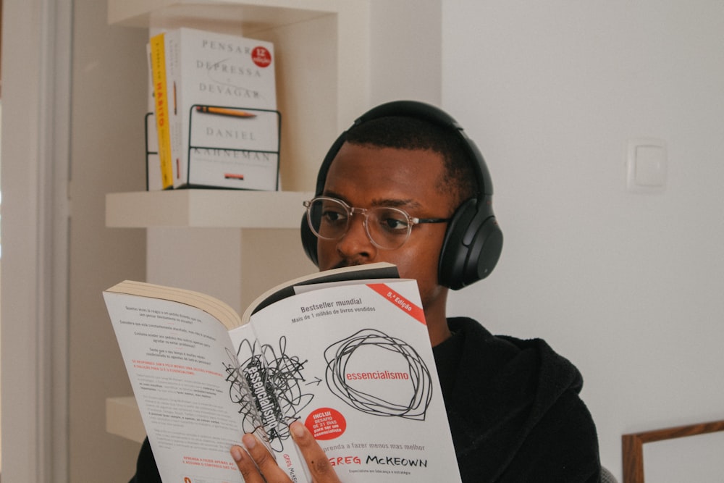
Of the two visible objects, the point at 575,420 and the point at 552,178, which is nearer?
the point at 575,420

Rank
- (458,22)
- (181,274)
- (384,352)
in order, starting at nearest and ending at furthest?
(384,352) < (458,22) < (181,274)

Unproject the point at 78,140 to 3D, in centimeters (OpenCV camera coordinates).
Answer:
(-78, -28, 207)

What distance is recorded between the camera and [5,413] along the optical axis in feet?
6.53

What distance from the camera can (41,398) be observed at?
1.98 meters

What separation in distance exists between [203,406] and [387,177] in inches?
15.3

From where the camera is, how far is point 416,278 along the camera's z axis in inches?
40.4

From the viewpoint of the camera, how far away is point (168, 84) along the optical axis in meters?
1.34

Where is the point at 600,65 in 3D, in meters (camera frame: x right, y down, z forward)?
(0.43, -0.32, 1.36)

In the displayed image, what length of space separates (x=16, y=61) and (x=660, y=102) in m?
1.61

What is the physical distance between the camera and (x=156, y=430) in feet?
2.88

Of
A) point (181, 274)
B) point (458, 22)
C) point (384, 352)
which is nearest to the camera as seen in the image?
point (384, 352)

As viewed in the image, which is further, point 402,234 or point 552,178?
point 552,178

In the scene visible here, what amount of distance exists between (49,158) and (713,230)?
1.63m

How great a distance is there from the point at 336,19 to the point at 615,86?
52 centimetres

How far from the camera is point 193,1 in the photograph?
1285mm

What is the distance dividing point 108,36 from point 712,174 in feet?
5.33

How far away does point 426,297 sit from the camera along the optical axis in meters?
1.05

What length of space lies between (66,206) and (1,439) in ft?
2.19

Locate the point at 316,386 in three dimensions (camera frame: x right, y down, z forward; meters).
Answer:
(-0.05, 0.15, 0.77)

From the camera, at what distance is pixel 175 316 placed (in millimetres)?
801

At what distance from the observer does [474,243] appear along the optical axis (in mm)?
1011
